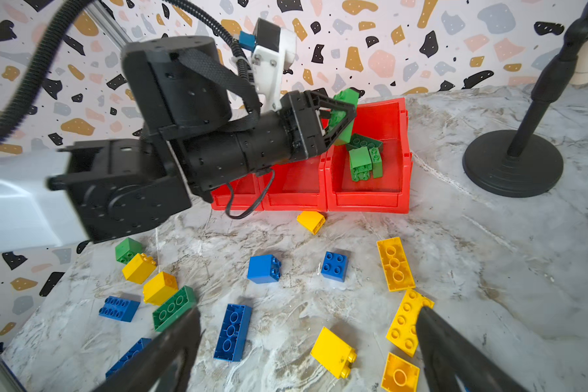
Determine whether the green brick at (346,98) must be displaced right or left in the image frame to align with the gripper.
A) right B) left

B

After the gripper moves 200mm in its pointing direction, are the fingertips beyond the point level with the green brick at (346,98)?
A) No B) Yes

A

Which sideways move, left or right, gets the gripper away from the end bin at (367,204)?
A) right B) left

B

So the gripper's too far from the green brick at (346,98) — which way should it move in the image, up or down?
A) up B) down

A

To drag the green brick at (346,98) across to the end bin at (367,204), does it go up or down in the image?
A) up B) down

B

